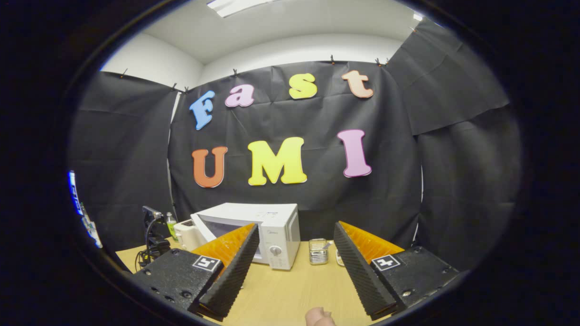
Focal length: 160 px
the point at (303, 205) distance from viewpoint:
0.817 m
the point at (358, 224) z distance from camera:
0.743 m
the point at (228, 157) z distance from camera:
0.930 m
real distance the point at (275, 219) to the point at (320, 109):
0.750 m
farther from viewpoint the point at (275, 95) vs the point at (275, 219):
the point at (275, 95)
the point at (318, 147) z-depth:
0.845 m
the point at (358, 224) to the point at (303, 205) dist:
0.356 m
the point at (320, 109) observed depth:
0.875 m
